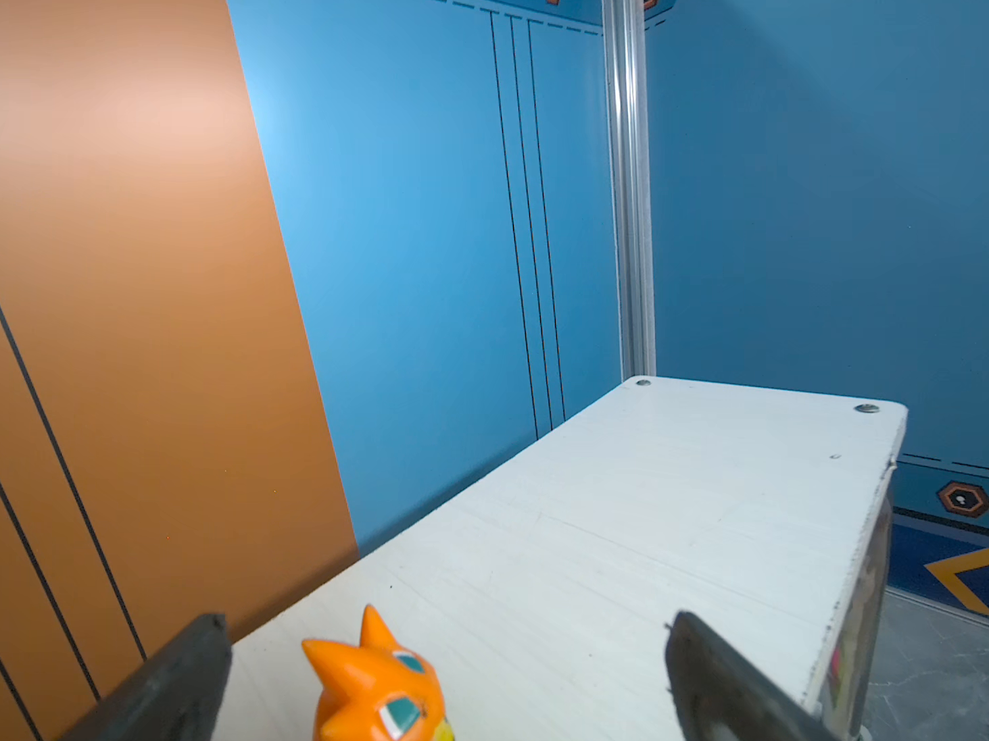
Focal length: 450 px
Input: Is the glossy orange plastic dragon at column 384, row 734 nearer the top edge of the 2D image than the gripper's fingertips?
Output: No.
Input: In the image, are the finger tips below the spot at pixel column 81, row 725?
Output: No.
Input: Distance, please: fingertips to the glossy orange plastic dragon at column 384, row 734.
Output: 36 millimeters away.
